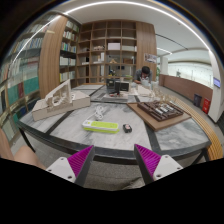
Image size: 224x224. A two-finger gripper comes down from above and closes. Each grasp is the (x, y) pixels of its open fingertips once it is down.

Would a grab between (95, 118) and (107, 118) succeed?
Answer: No

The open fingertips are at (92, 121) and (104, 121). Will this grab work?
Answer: No

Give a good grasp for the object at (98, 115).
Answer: [[93, 117], [104, 116]]

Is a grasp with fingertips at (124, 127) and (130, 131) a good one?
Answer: No

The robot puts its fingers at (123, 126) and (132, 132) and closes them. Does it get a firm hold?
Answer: Yes

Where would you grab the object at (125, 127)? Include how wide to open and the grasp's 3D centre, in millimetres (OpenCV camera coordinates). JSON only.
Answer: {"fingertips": [[119, 128], [134, 130]], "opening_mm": 82, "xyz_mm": [84, 99, 477]}

